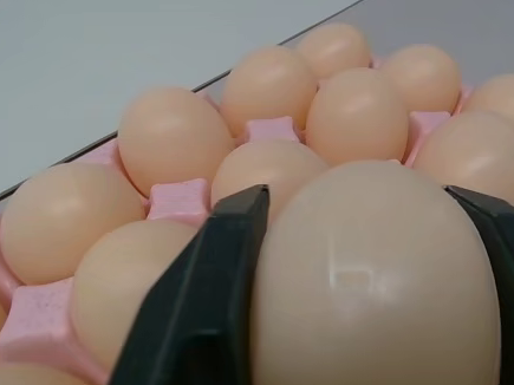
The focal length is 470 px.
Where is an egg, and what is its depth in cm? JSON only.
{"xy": [375, 314], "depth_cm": 6.3}
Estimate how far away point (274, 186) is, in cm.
12.6
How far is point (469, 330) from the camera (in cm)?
6.5
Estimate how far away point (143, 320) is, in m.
0.062
